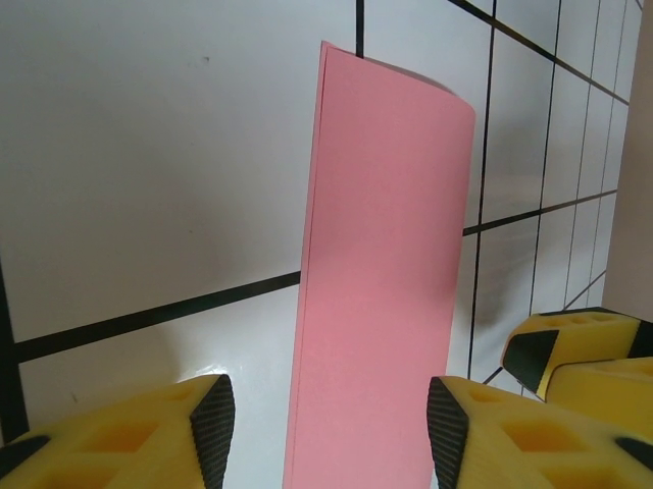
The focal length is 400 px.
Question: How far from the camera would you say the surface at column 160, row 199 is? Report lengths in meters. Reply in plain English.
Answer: About 0.089 m from the camera.

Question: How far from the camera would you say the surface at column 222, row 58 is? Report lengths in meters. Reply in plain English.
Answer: About 0.095 m from the camera.

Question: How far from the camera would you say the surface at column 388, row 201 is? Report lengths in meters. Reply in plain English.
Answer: About 0.150 m from the camera.

